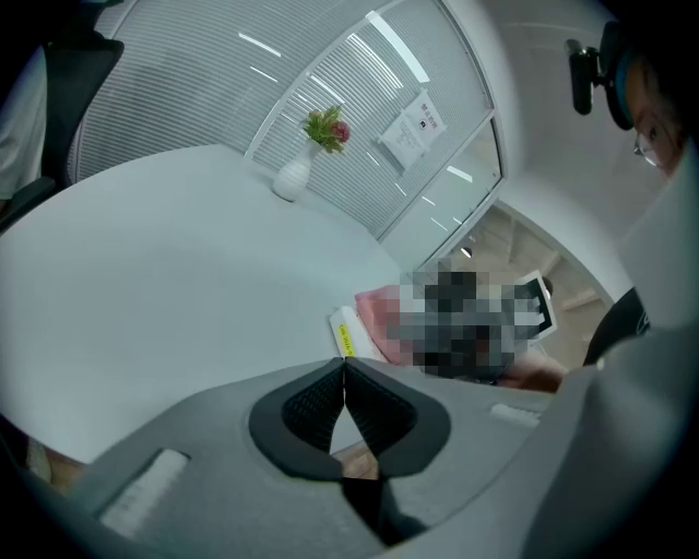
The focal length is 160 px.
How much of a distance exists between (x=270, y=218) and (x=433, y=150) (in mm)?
1368

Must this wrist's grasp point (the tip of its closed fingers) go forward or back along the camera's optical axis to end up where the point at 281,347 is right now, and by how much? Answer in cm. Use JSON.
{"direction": "forward", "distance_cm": 3.3}

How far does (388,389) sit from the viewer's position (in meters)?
0.07

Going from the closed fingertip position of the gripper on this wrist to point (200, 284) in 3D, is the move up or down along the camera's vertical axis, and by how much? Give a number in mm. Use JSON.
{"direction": "up", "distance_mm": 46}

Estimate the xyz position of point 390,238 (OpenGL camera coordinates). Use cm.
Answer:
(42.5, 39.4, -163.7)

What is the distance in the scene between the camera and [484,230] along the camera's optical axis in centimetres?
397.5

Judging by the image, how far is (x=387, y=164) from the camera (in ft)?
3.27

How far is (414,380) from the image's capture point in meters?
0.07

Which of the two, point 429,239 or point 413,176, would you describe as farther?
point 429,239

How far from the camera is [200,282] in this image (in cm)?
12.8

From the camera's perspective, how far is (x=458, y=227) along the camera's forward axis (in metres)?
1.88

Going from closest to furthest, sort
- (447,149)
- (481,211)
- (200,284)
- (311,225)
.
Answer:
(200,284) < (311,225) < (447,149) < (481,211)

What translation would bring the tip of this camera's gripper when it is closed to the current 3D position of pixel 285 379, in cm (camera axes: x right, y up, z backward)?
(-4.0, 0.2, 3.8)

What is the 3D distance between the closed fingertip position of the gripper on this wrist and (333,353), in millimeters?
82

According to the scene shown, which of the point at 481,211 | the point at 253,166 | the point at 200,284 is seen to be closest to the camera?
the point at 200,284

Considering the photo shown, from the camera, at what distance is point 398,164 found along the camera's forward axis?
3.340 ft

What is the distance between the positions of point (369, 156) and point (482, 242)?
4992 mm

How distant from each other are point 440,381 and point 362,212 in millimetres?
1235

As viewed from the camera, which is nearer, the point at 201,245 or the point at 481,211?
the point at 201,245

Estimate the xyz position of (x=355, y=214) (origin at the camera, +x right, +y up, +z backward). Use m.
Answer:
(0.049, 0.461, -1.170)

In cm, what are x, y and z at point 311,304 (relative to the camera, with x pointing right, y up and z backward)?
(-5.0, -3.7, -21.9)

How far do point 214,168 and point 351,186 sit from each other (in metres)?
0.85

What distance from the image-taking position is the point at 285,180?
0.45 m

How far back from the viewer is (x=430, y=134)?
2.956ft

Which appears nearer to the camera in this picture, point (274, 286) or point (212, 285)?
point (212, 285)

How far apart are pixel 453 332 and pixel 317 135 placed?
0.56 meters

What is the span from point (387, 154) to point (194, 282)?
123.5cm
